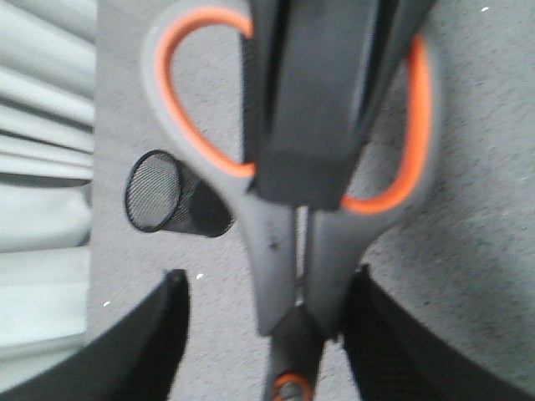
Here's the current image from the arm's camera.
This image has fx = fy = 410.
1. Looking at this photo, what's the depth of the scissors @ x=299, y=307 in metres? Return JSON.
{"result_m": 0.104}
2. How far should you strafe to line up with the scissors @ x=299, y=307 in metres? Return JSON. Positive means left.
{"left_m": -0.008}
